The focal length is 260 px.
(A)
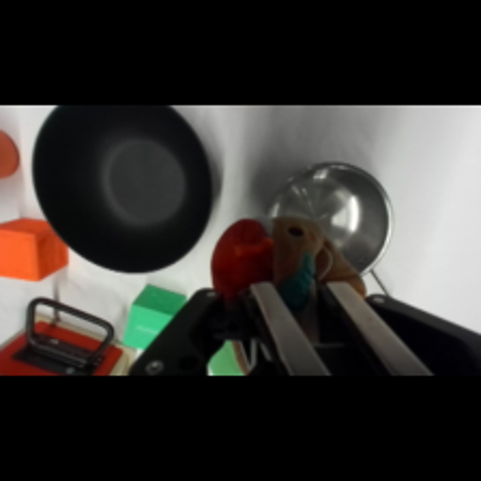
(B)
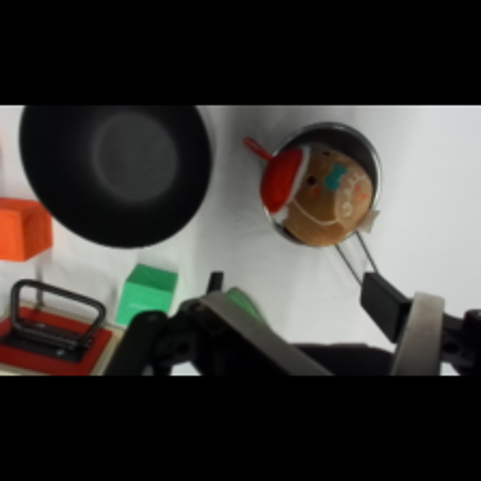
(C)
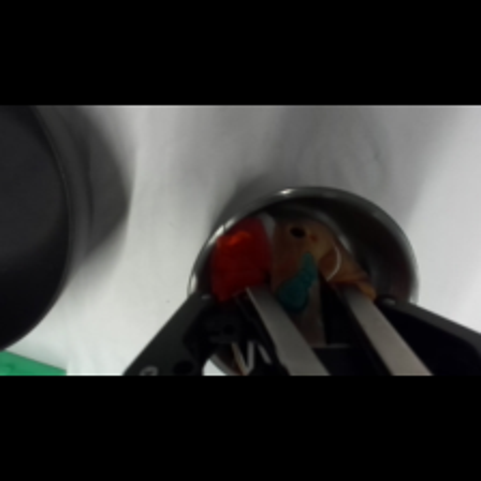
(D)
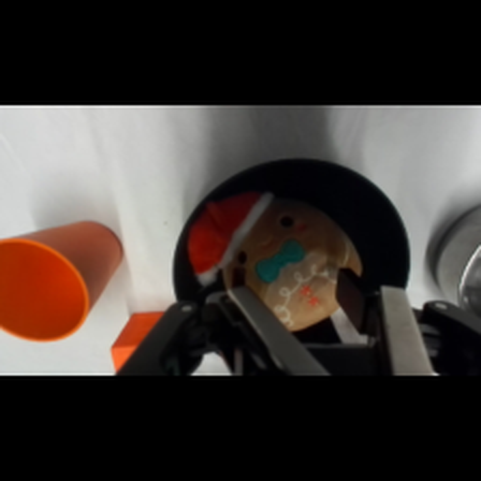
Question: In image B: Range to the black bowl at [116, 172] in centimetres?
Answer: 29.9

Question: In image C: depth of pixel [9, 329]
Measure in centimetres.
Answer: 13.6

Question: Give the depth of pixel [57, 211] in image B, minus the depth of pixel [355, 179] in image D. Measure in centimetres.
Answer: 8.6

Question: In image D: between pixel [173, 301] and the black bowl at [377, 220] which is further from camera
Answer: pixel [173, 301]

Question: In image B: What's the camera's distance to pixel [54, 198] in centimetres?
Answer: 25.7

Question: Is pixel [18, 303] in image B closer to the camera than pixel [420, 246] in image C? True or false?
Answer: false

